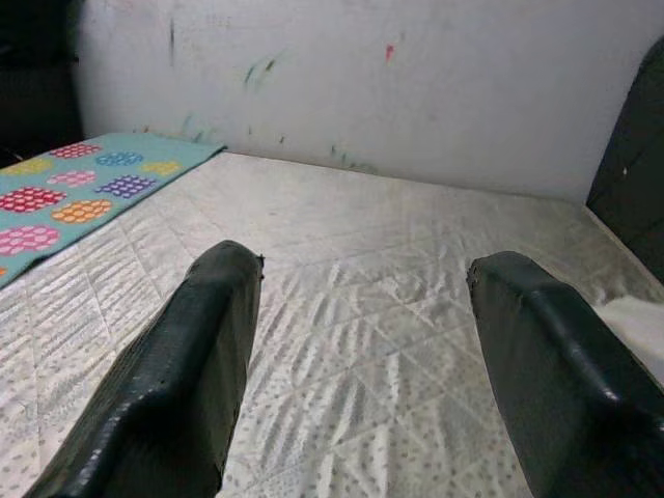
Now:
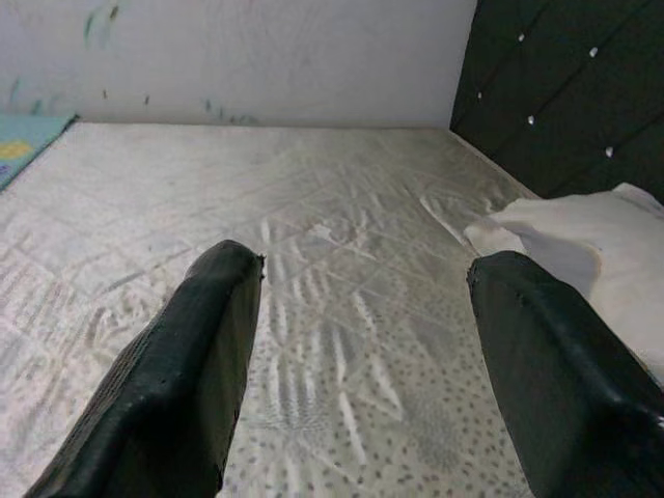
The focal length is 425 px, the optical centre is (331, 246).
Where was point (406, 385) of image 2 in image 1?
[402, 471]
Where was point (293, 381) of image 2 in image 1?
[288, 425]
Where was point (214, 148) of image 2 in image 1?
[324, 189]
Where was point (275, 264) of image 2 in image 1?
[327, 307]
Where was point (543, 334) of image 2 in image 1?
on the gripper
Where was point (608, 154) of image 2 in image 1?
out of view
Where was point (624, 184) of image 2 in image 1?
out of view
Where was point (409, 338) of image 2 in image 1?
[430, 421]
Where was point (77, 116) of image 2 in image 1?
[225, 147]
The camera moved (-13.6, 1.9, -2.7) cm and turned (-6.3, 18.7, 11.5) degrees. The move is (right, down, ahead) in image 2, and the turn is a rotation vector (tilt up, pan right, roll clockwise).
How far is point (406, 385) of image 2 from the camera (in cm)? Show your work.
Same point in image 1: (402, 471)
Lens distortion: small
Corrected for the turn = (402, 471) rotated by (6.3, -18.7, -11.5) degrees = (299, 408)
Shift in x = 299 - 406 = -107 px
Pixels from centre = 299 - 331 = -32 px
Depth = (focal length · move right - pixels from centre · move ahead) / shift = (425 · (-13.6) - (-32) · (-2.7)) / (-107) = (-5780 - 86.4) / (-107) = -5866.4 / (-107) = 54.8 cm
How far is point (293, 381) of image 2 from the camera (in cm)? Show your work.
Same point in image 1: (288, 425)
Lens distortion: small
Corrected for the turn = (288, 425) rotated by (6.3, -18.7, -11.5) degrees = (179, 403)
Shift in x = 179 - 293 = -114 px
Pixels from centre = 179 - 331 = -152 px
Depth = (focal length · move right - pixels from centre · move ahead) / shift = (425 · (-13.6) - (-152) · (-2.7)) / (-114) = (-5780 - 410.4) / (-114) = -6190.4 / (-114) = 54.3 cm
